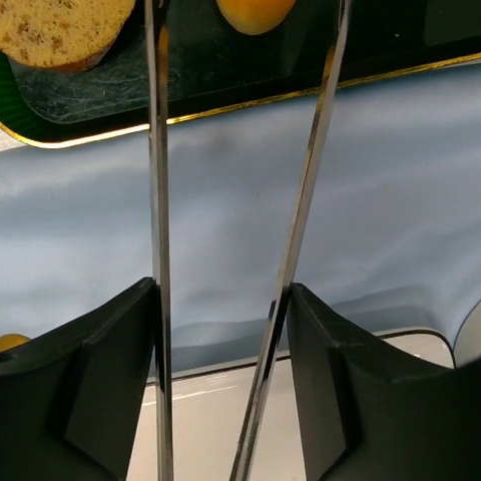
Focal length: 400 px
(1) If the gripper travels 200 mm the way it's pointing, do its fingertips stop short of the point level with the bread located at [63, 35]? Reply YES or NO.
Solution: NO.
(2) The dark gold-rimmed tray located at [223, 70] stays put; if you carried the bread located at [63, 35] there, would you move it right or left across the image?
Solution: Right.
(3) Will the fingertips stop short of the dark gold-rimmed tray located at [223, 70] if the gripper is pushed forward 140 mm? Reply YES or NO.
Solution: NO.
